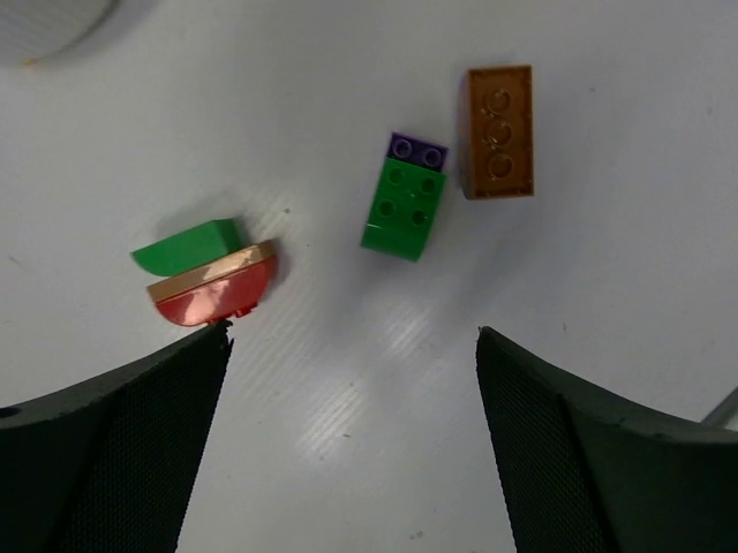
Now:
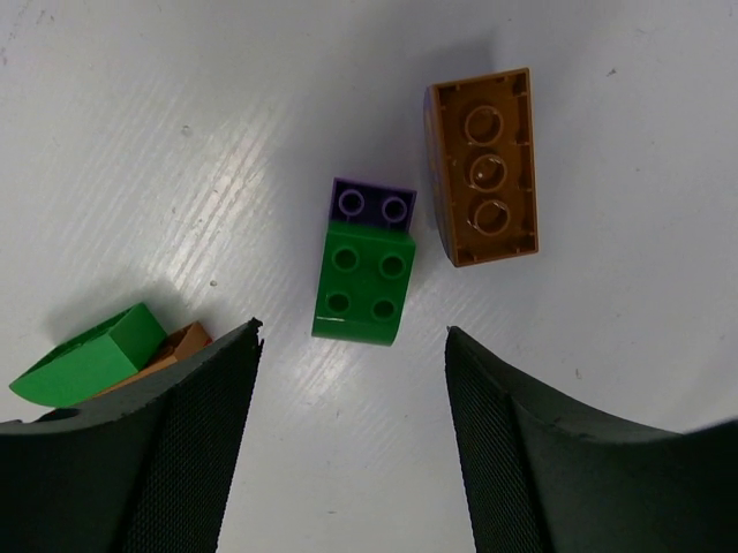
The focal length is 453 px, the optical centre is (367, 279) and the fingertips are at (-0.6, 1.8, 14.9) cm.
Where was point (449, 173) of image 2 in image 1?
[472, 131]
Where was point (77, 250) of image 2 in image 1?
[194, 172]
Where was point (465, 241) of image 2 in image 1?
[481, 182]
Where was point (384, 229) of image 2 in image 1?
[423, 167]
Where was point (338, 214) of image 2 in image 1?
[392, 155]
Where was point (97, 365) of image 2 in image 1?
[198, 246]
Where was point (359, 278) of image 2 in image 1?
[403, 191]
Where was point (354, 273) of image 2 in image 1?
[400, 186]
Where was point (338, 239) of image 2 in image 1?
[392, 164]
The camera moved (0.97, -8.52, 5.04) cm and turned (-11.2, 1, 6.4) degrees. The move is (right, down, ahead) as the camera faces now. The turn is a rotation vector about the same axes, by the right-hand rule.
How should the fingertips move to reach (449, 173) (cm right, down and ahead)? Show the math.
Same point in image 1: (472, 131)
Lens distortion: small
Without the rotation = (472, 131) rotated by (11.2, -1, -6.4) degrees = (449, 14)
Disparity in y = 14 - 173 = -159 px
Pixels from centre = 14 - 279 = -265 px
Depth = (focal length · move down - pixels from centre · move ahead) / disparity = (453 · (-8.52) - (-265) · 5.04) / (-159) = (-3859.56 - (-1335.6)) / (-159) = -2523.96 / (-159) = 15.9 cm
Right of the camera = (x - centre x) · depth / focal length = (449 - 367) · 15.9 / 453 = 2.9 cm
Down from the camera = (y - centre y) · depth / focal length = (173 - 279) · 15.9 / 453 = -3.7 cm
From the fingertips = (right, down, depth) - fingertips = (2.9, -3.7, 15.9) - (-0.6, 1.8, 14.9) = (3.5, -5.5, 1.0) cm
Between the fingers? no
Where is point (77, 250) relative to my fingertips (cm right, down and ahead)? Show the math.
Same point in image 1: (194, 172)
Lens distortion: small
Without the rotation = (194, 172) rotated by (11.2, -1, -6.4) degrees = (156, 94)
Disparity in y = 94 - 250 = -156 px
Pixels from centre = 94 - 279 = -185 px
Depth = (focal length · move down - pixels from centre · move ahead) / disparity = (453 · (-8.52) - (-185) · 5.04) / (-156) = (-3859.56 - (-932.4)) / (-156) = -2927.16 / (-156) = 18.8 cm
Right of the camera ≈ -12.2 cm
Down from the camera ≈ -1.2 cm
From the fingertips = (right, down, depth) - fingertips = (-12.2, -1.2, 18.8) - (-0.6, 1.8, 14.9) = (-11.6, -3.0, 3.9) cm
Between the fingers? no
